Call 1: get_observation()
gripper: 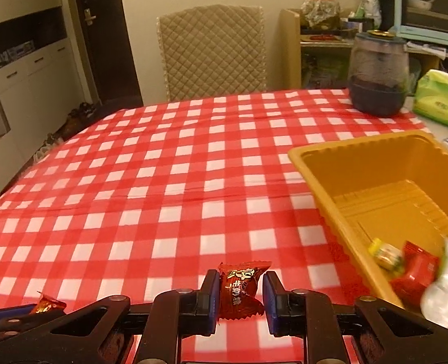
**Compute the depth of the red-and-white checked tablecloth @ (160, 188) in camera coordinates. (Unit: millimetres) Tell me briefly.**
Somewhere near 424 mm.

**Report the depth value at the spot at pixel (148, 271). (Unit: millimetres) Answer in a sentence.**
It's about 307 mm away.

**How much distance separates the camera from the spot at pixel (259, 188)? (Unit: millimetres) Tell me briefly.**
Approximately 395 mm.

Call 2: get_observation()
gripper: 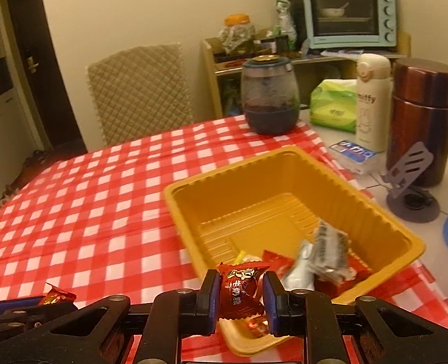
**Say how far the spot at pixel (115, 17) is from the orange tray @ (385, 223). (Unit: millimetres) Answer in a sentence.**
I'd say 1453 mm.

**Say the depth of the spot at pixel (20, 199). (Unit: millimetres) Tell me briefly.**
Roughly 628 mm.

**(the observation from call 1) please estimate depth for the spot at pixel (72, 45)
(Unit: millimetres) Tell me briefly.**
2644 mm.

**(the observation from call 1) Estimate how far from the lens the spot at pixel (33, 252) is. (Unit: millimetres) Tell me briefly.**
Roughly 349 mm.

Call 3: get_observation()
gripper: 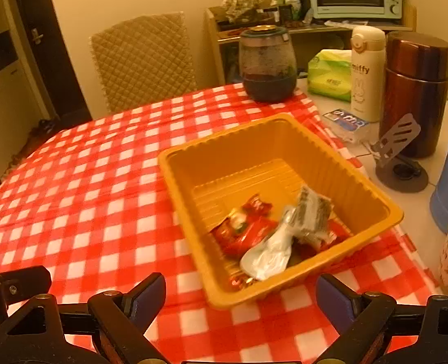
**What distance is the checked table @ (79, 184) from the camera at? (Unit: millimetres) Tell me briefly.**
546 mm or so.

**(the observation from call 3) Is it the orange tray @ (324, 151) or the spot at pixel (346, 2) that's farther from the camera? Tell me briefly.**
The spot at pixel (346, 2).

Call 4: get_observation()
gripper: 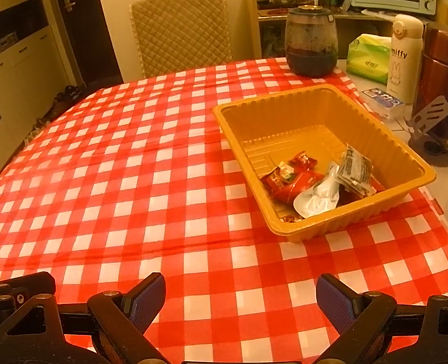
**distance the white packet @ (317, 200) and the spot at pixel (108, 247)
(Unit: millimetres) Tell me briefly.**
Approximately 267 mm.

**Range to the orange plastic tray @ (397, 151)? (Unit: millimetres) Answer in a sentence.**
It's roughly 347 mm from the lens.

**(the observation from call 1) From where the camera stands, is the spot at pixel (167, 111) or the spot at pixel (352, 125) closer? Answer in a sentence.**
The closer one is the spot at pixel (352, 125).

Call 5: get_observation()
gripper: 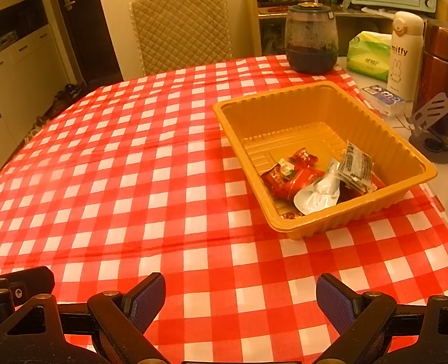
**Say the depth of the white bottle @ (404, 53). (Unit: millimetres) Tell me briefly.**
Maybe 480 mm.

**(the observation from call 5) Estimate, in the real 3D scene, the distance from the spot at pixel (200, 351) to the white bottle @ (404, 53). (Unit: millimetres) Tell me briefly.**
approx 596 mm

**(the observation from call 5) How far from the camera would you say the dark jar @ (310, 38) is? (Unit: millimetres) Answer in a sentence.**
That's 606 mm.

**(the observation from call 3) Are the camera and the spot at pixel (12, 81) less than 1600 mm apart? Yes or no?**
No

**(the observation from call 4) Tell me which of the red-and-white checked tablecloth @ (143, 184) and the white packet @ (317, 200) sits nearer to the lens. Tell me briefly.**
The white packet, by the look of it.

